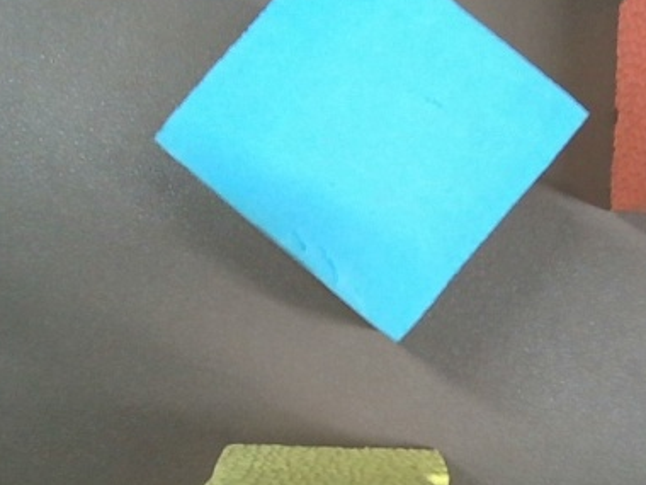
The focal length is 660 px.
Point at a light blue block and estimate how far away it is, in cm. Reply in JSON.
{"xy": [371, 126], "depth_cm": 12.5}
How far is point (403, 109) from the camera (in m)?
0.125
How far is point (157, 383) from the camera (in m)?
0.182
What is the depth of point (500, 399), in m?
0.184
